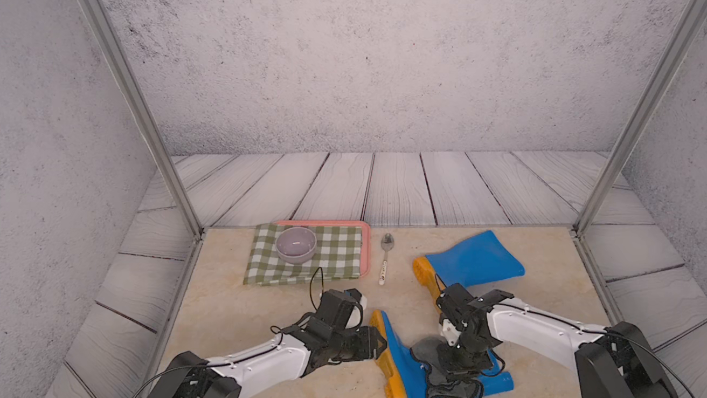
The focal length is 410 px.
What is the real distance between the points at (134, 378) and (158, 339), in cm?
12.3
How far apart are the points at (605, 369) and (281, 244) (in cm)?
84.7
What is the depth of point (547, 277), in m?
1.116
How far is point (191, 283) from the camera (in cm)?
111.3
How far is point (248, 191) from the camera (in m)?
1.178
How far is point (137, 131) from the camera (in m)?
0.977
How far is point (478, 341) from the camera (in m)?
0.740
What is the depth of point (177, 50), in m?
0.879
